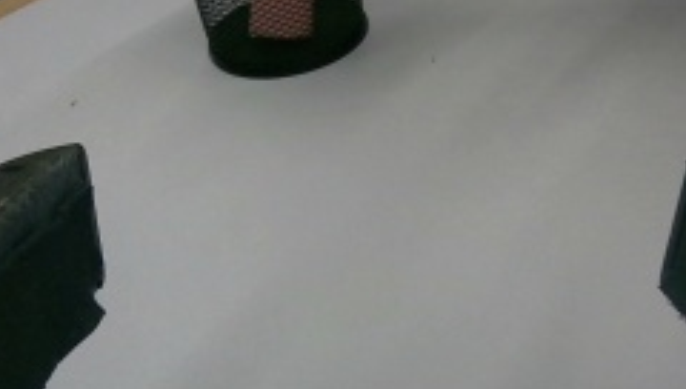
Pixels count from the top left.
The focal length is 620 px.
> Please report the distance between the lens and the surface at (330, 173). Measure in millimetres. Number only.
238
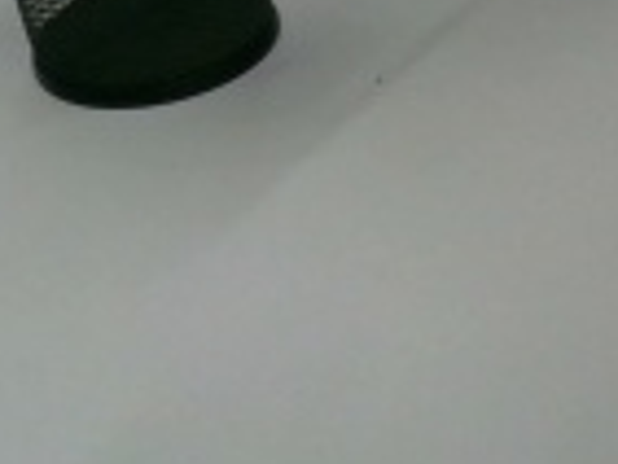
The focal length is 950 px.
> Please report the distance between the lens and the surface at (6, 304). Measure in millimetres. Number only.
228
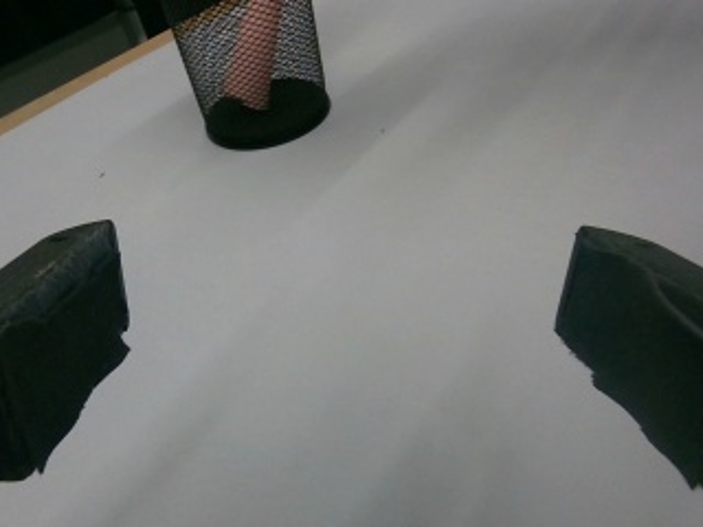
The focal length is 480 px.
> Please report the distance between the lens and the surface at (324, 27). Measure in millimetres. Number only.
417
